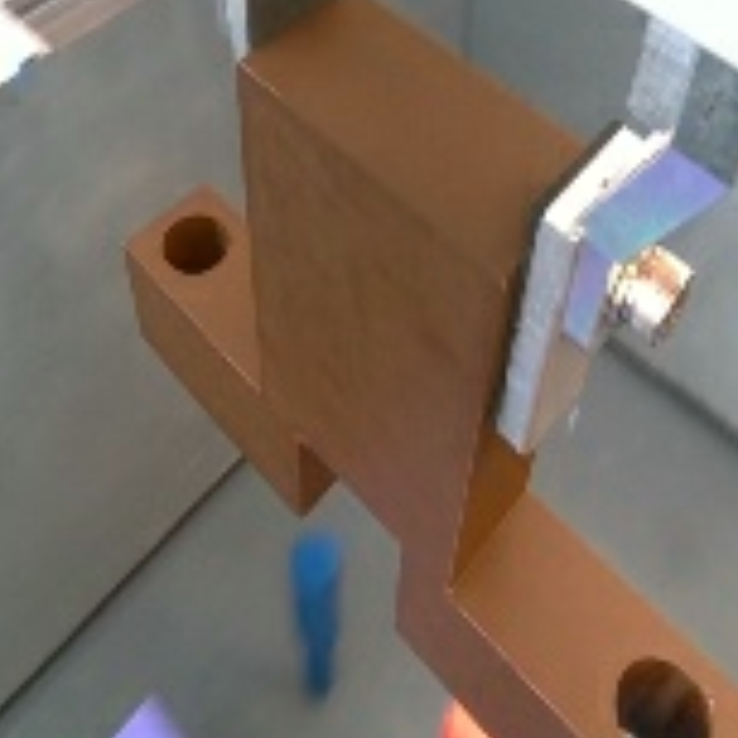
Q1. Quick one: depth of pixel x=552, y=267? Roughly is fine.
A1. 114 mm

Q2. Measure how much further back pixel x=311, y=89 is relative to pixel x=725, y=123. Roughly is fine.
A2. 48 mm

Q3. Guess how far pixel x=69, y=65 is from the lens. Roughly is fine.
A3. 423 mm

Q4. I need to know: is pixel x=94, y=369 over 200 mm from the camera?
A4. yes

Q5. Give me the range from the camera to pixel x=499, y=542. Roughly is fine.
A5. 182 mm

